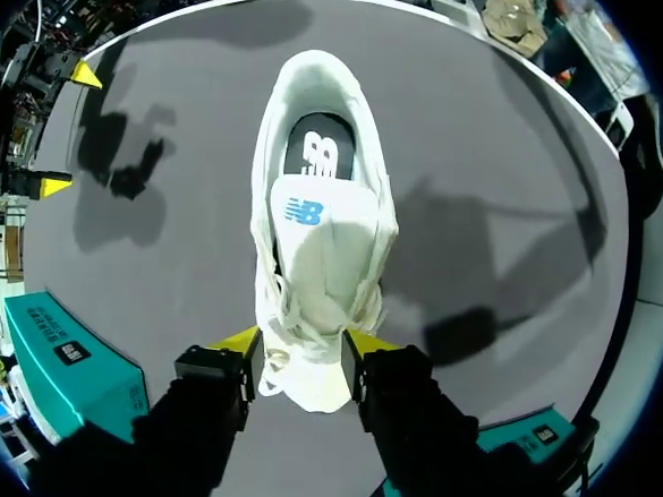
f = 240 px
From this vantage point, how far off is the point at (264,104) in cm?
about 22.3 centimeters
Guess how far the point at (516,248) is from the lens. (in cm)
about 23.1 centimeters
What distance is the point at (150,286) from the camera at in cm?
about 22.9 centimeters
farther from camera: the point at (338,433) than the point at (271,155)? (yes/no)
yes
